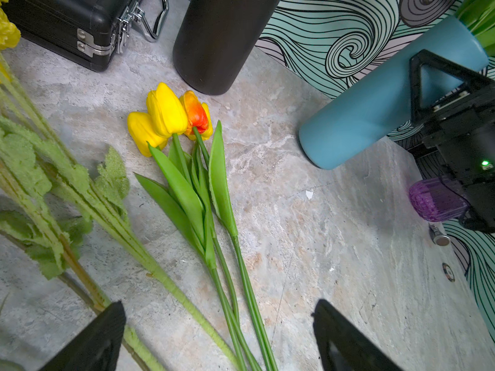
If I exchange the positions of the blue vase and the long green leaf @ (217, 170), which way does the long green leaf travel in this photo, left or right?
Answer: right
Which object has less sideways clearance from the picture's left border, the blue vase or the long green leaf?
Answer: the long green leaf
